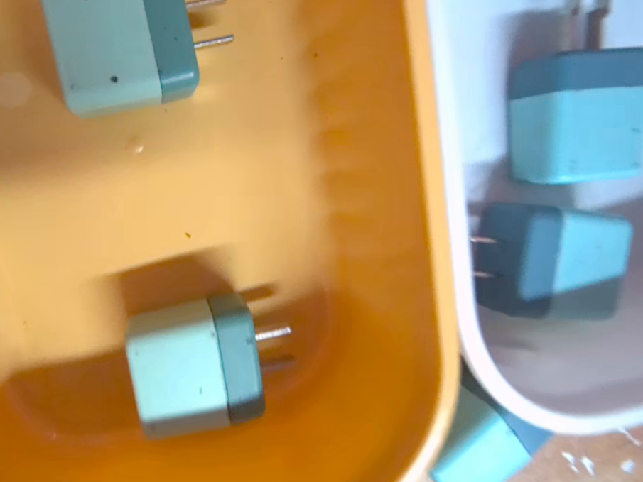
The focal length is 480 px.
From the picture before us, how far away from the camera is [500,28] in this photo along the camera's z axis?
0.733ft

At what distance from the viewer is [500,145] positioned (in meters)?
0.23

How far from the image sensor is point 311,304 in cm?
20.3

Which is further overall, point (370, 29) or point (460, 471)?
point (460, 471)

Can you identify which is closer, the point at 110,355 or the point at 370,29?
the point at 370,29

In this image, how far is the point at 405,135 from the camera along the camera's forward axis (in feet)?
0.49

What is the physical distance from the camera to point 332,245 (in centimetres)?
19.8

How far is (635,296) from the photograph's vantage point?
0.794 ft

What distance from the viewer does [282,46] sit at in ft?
0.62

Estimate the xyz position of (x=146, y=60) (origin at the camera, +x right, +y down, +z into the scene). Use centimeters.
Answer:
(-5.7, -5.5, 14.6)

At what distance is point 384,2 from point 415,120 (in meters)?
0.03

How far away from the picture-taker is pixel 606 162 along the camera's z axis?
214mm

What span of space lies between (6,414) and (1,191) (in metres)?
0.08

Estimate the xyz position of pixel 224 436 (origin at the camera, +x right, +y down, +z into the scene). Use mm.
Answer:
(-38, 71, 182)

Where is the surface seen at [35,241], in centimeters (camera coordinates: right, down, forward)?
(-10.8, 0.0, 16.1)

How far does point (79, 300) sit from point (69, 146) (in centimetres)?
5.6

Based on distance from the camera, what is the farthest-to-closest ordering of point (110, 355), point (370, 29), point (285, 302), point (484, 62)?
1. point (484, 62)
2. point (285, 302)
3. point (110, 355)
4. point (370, 29)

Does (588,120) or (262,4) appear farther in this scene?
(588,120)

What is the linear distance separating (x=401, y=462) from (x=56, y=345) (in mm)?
128

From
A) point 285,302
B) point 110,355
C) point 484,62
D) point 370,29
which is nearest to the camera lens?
point 370,29

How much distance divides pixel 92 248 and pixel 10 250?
1.21 inches

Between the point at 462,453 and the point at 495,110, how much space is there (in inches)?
5.11

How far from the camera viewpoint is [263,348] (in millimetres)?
198
